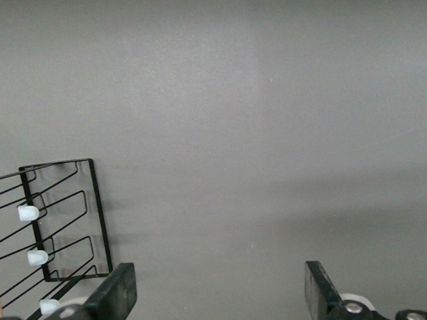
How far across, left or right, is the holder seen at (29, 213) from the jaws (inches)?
left 10.5
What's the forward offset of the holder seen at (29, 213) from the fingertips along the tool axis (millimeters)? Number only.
212
